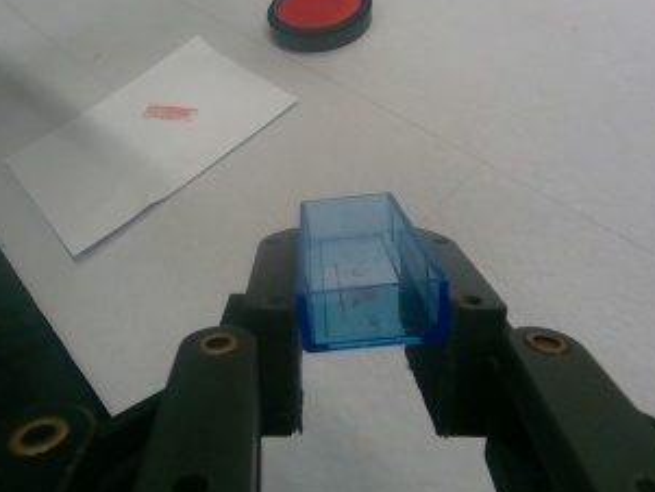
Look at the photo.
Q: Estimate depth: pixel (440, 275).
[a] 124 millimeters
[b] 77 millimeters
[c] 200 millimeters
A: [b]
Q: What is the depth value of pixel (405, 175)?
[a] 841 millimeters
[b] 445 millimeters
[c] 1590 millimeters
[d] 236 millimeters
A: [d]
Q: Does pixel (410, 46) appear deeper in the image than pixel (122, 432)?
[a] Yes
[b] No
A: [a]
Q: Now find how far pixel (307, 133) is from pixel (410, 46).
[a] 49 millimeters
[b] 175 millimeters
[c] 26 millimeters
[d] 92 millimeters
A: [d]
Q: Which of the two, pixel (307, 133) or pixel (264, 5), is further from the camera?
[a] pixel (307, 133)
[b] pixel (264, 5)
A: [b]
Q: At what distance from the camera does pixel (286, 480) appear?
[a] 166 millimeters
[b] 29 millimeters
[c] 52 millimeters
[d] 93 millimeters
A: [a]
